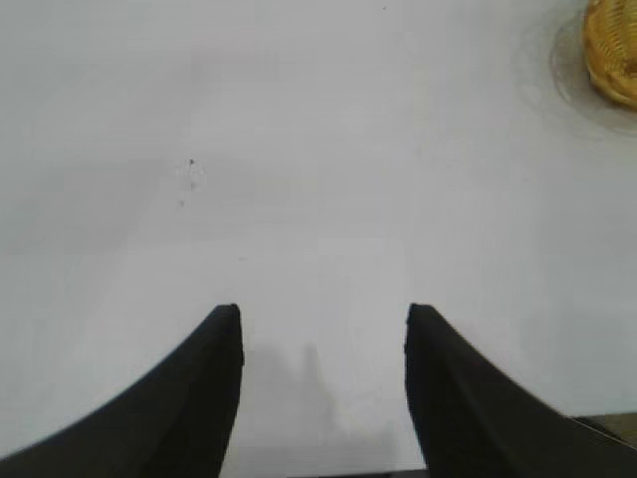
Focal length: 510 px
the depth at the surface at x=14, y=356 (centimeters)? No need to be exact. 33
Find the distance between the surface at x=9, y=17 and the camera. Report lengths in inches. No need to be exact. 16
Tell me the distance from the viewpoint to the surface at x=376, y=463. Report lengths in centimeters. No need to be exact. 32
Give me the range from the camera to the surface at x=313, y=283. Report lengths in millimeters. 348
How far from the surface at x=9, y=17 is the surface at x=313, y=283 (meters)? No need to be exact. 0.31
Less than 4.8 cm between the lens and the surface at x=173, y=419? no
